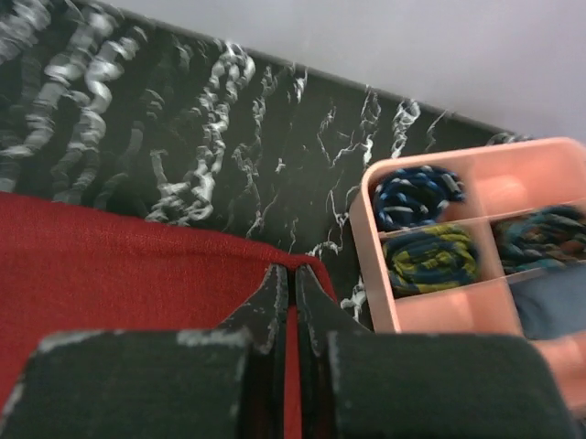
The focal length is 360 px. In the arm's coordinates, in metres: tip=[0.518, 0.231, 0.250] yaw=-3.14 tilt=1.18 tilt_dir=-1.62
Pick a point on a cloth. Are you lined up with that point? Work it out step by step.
Cloth: pixel (414, 196)
Spot straight below the gripper: (271, 309)
Error right in the picture ≈ 0.131 m
Error up in the picture ≈ 0.101 m
Picture right, in the arm's axes = (cos(yaw), sin(yaw)) = (cos(-3.14), sin(-3.14)) = (-1.000, -0.002)
Picture up, in the arm's axes = (-sin(yaw), cos(yaw)) = (0.002, -1.000)
Move = error right · picture right + error up · picture up = 0.131 · (-1.000, -0.002) + 0.101 · (0.002, -1.000) = (-0.131, -0.101) m
New position = tip + move = (0.518, 0.231) + (-0.131, -0.101) = (0.387, 0.130) m
Length of the move = √((-0.131)² + (-0.101)²) = 0.165 m
Lined up (within 0.02 m)? 0.165 ≥ 0.02, so no
